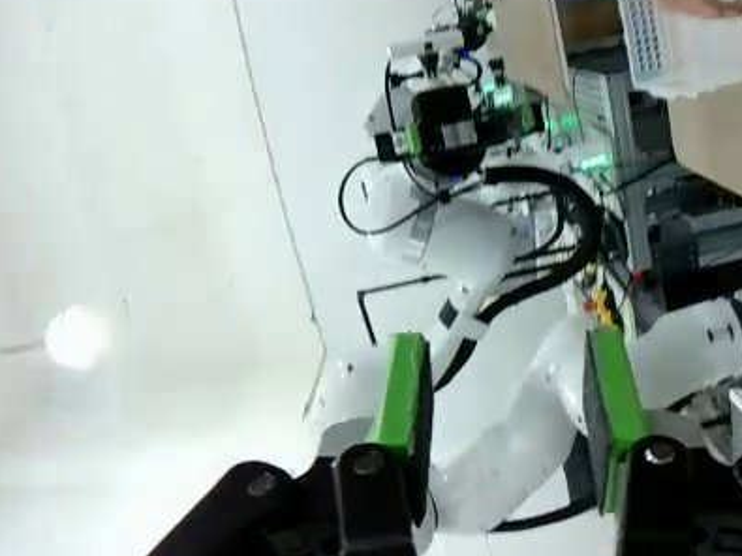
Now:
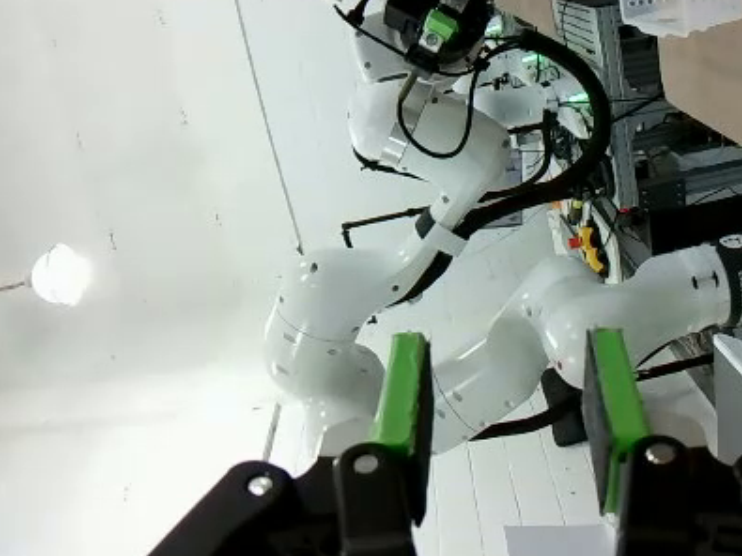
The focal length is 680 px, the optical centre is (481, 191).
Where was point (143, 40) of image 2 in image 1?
[158, 109]
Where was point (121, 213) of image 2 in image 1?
[134, 281]
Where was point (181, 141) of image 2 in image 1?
[195, 211]
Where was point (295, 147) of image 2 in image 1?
[309, 218]
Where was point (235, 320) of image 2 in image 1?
[249, 389]
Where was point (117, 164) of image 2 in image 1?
[131, 232]
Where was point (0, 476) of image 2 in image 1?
[10, 536]
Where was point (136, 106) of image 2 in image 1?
[150, 174]
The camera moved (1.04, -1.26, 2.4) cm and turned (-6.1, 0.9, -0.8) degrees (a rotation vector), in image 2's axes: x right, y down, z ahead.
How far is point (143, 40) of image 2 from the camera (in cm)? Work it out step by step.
In image 1: (158, 109)
Lens distortion: too large to triangulate
Depth by eye ~ 390.1 cm
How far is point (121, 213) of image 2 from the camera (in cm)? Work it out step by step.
In image 1: (134, 281)
Lens distortion: too large to triangulate
Depth by eye ~ 414.3 cm
